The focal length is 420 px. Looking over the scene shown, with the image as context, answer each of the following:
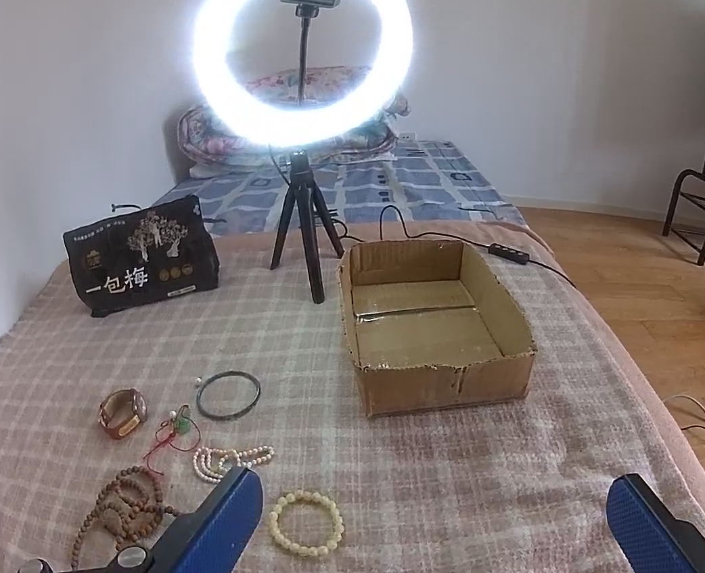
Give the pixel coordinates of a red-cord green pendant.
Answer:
[179,428]

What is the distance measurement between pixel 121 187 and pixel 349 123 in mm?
815

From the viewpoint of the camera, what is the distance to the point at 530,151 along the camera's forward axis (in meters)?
1.763

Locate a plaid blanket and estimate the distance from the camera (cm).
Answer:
(442, 563), 24.4 cm

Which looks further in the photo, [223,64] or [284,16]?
[284,16]

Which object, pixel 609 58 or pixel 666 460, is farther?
pixel 609 58

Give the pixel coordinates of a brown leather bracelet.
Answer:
(124,412)

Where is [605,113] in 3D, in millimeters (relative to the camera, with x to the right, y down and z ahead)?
(1148, -887, 1606)

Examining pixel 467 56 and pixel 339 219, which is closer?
pixel 339 219

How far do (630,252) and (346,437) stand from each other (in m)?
1.613

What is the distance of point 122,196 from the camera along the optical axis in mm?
1025

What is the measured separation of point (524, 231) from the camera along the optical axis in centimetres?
77.3

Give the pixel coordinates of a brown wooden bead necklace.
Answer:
(120,509)

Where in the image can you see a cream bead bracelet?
[308, 521]

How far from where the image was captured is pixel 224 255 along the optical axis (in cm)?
72.1

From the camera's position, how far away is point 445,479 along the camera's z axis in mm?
307

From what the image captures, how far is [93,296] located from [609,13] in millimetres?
2140

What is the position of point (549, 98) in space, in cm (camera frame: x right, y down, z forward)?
(84.5, -89.8, 161.8)

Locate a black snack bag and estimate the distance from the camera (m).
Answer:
(141, 262), 0.581 m

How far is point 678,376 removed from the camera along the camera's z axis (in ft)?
2.650

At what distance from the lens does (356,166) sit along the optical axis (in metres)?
1.296

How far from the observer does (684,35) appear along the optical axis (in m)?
1.297

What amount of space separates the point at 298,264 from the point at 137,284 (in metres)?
0.264
